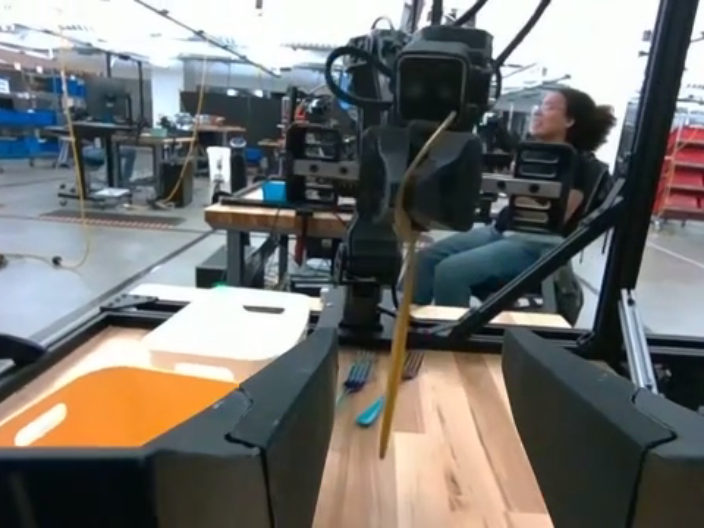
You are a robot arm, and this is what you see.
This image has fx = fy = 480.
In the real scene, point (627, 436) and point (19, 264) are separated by 4231mm, point to point.
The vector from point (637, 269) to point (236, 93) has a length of 4934mm.
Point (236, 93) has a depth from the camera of 4971mm.
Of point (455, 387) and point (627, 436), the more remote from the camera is point (455, 387).
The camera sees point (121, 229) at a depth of 4621mm.
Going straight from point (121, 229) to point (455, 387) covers 4671mm.
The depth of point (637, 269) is 640mm.
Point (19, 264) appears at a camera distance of 3538mm.
